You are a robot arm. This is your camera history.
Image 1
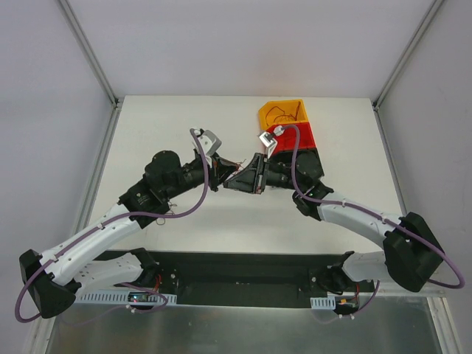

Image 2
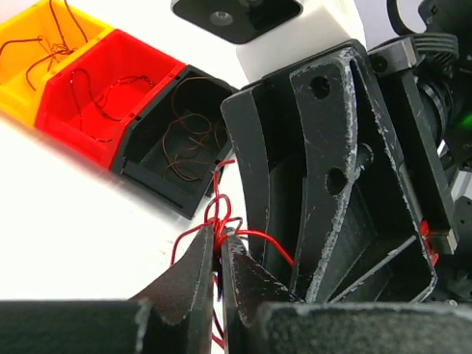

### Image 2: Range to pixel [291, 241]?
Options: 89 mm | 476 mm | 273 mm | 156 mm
156 mm

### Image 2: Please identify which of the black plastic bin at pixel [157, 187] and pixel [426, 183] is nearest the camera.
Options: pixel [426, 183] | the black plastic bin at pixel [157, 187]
pixel [426, 183]

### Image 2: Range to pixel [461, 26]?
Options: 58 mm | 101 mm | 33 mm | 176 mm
176 mm

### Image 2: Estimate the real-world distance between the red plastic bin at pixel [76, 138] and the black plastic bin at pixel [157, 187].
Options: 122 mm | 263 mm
122 mm

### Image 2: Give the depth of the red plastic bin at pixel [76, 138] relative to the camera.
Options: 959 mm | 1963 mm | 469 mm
469 mm

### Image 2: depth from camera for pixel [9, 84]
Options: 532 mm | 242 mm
532 mm

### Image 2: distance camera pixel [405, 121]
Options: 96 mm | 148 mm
148 mm

